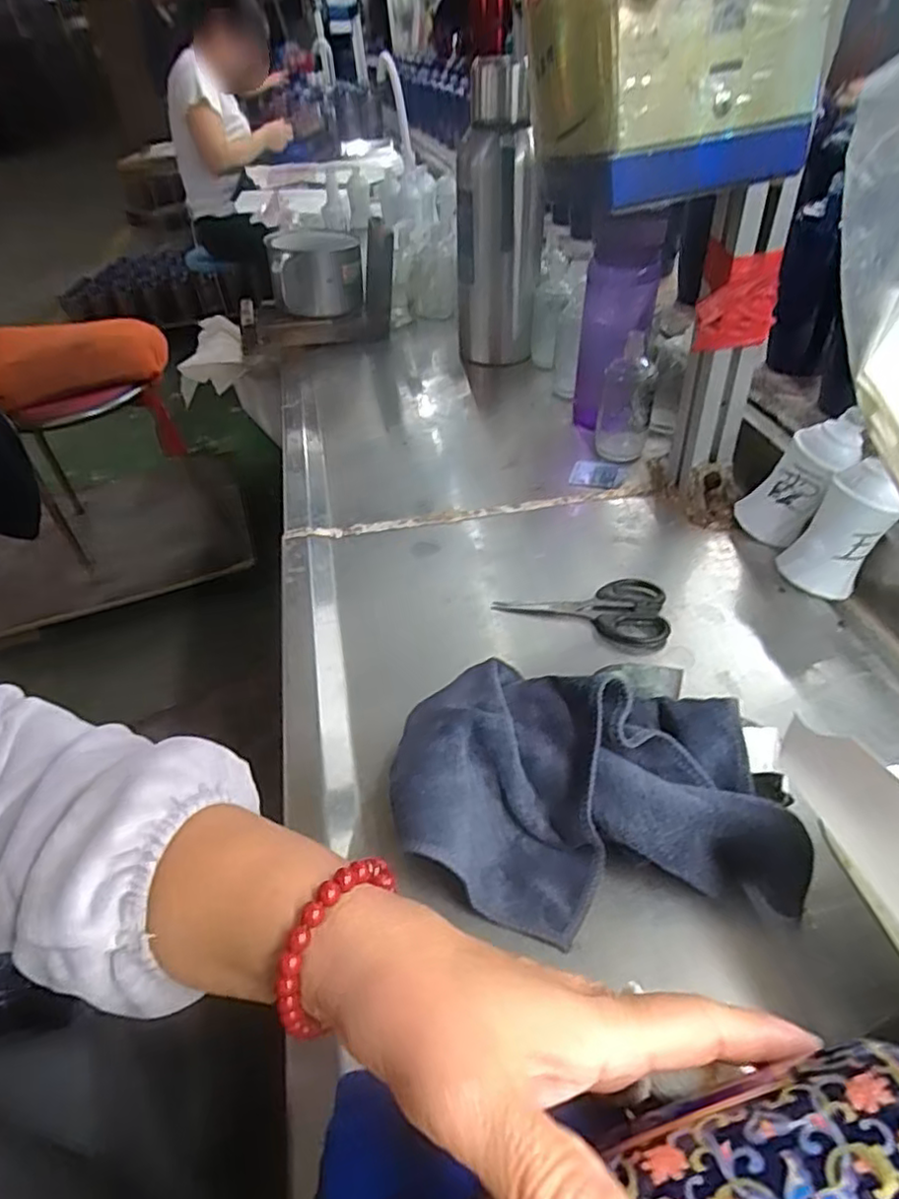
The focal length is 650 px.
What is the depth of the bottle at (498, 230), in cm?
82.0
